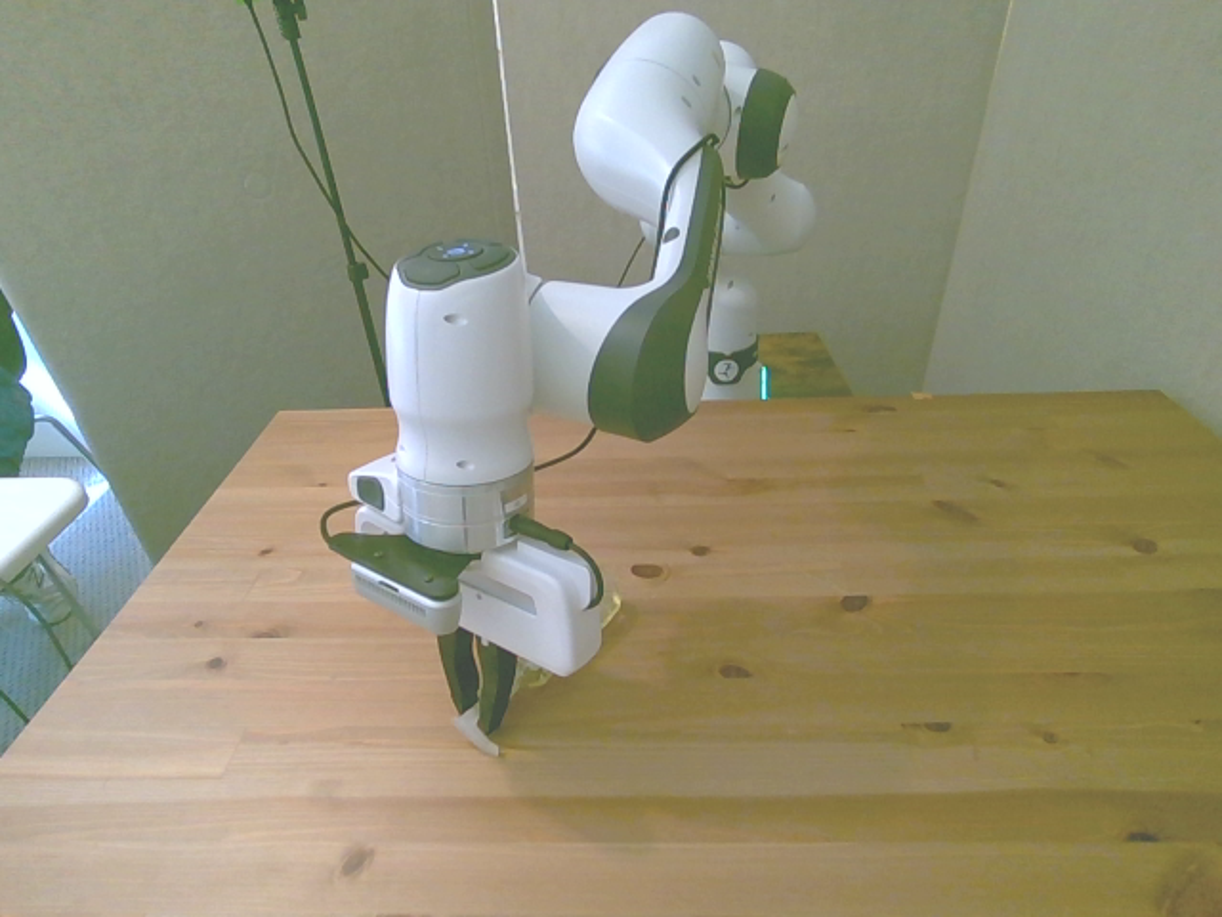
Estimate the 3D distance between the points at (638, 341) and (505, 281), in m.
0.09
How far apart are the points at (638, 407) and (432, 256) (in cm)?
15.0
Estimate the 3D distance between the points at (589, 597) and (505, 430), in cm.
11.4
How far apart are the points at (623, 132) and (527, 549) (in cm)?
32.8
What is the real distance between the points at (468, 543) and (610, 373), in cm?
13.7
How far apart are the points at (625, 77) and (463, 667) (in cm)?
47.3
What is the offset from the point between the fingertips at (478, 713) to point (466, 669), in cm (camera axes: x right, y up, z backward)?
-0.7, 3.7, 1.0
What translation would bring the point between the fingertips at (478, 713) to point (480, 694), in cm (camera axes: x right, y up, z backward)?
0.7, 2.4, 3.1
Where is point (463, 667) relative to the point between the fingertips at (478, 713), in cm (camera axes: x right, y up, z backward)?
-0.9, 3.9, 1.5
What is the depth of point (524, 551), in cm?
47.0
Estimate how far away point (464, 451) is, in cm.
43.9
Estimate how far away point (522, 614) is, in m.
0.47
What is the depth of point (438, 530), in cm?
45.9
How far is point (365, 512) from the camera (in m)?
0.53
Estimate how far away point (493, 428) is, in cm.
44.0
